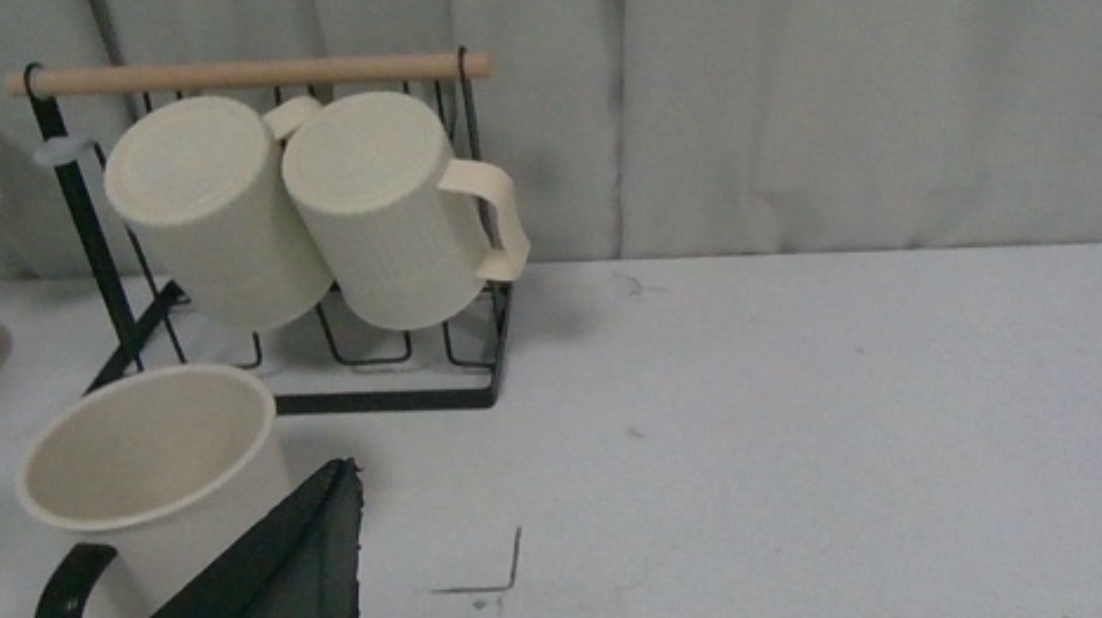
In the real world, the longest dimension of the cup seen at (378,185) is about 11.7cm.
A gripper closing on the cup seen at (378,185) needs an opening of about 8.1cm.
